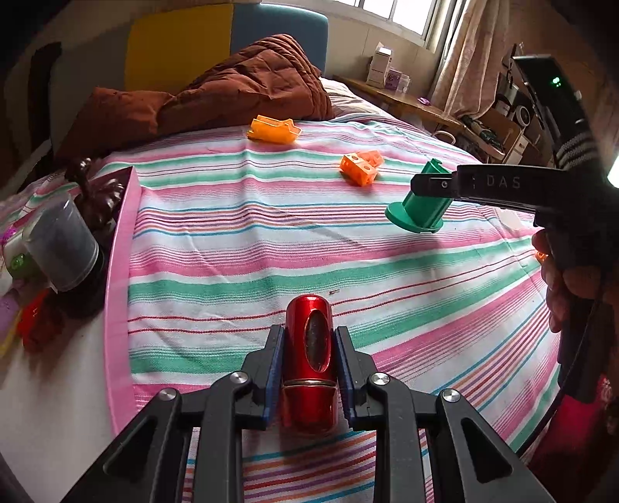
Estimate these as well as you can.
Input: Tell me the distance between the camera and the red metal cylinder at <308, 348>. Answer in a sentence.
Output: Judging by eye, the red metal cylinder at <308, 348> is 99 mm from the camera.
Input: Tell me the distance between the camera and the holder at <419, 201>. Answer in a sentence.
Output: Judging by eye, the holder at <419, 201> is 178 mm from the camera.
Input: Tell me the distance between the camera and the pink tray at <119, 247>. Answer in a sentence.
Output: Judging by eye, the pink tray at <119, 247> is 112 mm from the camera.
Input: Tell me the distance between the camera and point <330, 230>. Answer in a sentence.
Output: Judging by eye, point <330, 230> is 193 mm from the camera.
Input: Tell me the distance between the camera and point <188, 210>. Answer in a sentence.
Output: Judging by eye, point <188, 210> is 178 mm from the camera.
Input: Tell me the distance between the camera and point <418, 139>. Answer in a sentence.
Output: Judging by eye, point <418, 139> is 433 mm from the camera.
